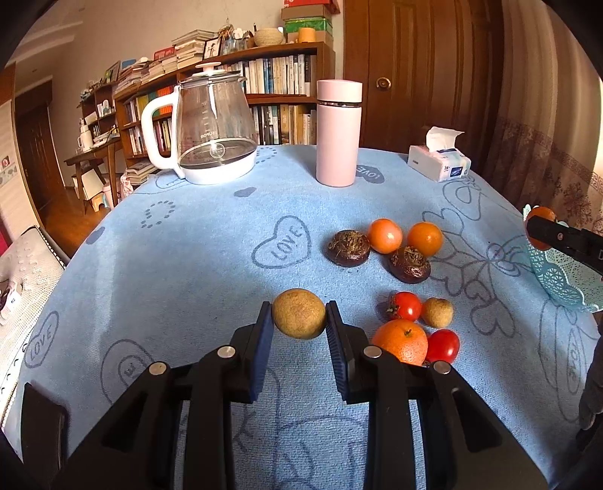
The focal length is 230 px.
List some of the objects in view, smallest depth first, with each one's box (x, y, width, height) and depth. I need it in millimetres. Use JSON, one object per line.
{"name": "red cherry tomato", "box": [425, 329, 35, 35], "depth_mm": 126}
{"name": "red cherry tomato", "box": [387, 292, 35, 30], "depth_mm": 158}
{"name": "pink thermos bottle", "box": [316, 80, 46, 107], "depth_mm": 264}
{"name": "glass electric kettle", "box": [141, 63, 116, 122], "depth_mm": 310}
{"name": "tissue pack", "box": [407, 127, 64, 55], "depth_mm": 352}
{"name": "wooden bookshelf", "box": [115, 42, 220, 125], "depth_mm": 710}

